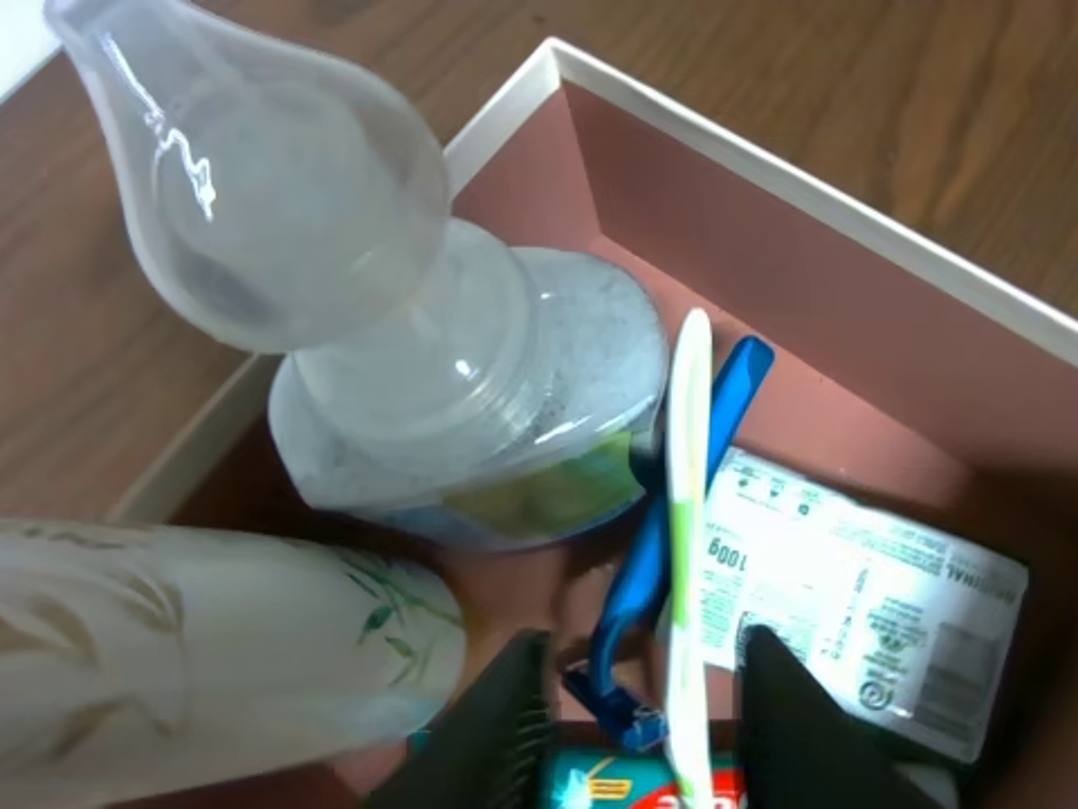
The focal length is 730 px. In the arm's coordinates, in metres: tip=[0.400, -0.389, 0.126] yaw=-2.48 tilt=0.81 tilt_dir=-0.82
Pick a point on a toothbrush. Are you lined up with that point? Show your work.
Toothbrush: at (690, 403)
Spot straight below the gripper: (657, 668)
Offset right in the image ≈ 0.011 m
Offset up in the image ≈ 0.064 m
Image right, in the arm's axes = (cos(yaw), sin(yaw)) = (cos(-2.48), sin(-2.48)) = (-0.789, -0.614)
Image up, in the arm's axes = (-sin(yaw), cos(yaw)) = (0.614, -0.789)
Move = offset right × image right + offset up × image up = 0.011 × (-0.789, -0.614) + 0.064 × (0.614, -0.789) = (0.031, -0.057) m
Target = tip + move = (0.400, -0.389) + (0.031, -0.057) = (0.431, -0.446) m
Distance to move = √(0.031² + (-0.057)²) = 0.065 m
Lined up (within 0.02 m)? 0.065 ≥ 0.02, so no
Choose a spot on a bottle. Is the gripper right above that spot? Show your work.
Bottle: at (470, 380)
Spot straight below the gripper: (657, 668)
Offset right in the image ≈ -0.024 m
Offset up in the image ≈ 0.043 m
Image right, in the arm's axes = (cos(yaw), sin(yaw)) = (cos(-2.48), sin(-2.48)) = (-0.789, -0.614)
Image up, in the arm's axes = (-sin(yaw), cos(yaw)) = (0.614, -0.789)
Move = offset right × image right + offset up × image up = -0.024 × (-0.789, -0.614) + 0.043 × (0.614, -0.789) = (0.045, -0.019) m
Target = tip + move = (0.400, -0.389) + (0.045, -0.019) = (0.445, -0.408) m
Distance to move = √(0.045² + (-0.019)²) = 0.049 m
Lined up (within 0.02 m)? 0.049 ≥ 0.02, so no
